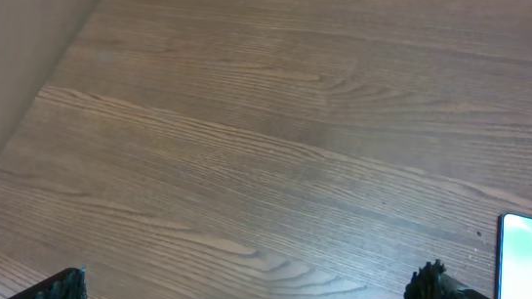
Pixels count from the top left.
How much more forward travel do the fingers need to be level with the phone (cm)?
roughly 21.4 centimetres
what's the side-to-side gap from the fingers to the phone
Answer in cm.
right 32.3 centimetres
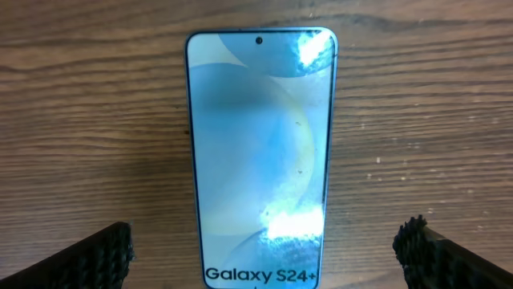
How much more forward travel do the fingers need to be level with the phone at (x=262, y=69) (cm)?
roughly 6.4 centimetres
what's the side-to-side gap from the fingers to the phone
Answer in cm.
right 0.3 centimetres
